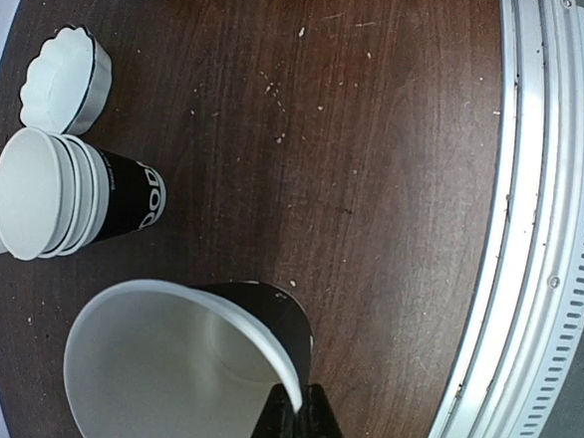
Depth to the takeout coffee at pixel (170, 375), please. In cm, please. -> ~13.1 cm
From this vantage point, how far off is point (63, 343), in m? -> ~0.352 m
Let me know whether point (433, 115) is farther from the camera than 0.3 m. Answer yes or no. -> no
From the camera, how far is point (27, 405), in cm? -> ~39.2 cm
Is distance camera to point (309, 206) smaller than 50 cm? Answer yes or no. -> yes
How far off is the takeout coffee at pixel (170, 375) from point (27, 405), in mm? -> ~544 mm
